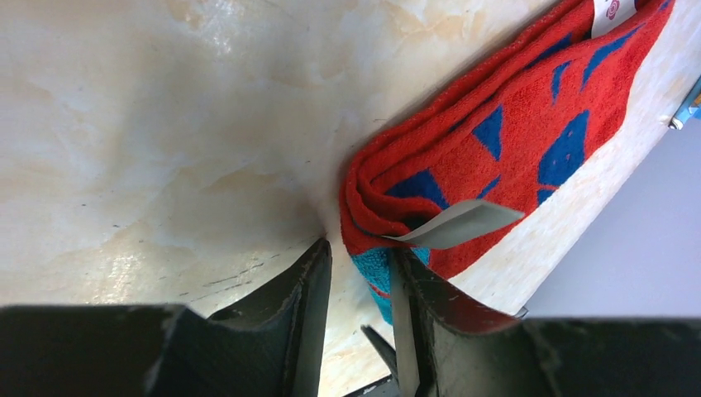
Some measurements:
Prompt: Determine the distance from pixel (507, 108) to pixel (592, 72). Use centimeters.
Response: 7.4

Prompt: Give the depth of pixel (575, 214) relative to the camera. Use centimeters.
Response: 47.5

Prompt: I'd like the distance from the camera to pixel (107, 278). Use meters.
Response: 0.098

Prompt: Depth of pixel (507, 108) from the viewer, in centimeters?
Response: 15.5

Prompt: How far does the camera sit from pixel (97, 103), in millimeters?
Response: 73

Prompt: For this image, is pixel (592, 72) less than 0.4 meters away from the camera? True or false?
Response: True.

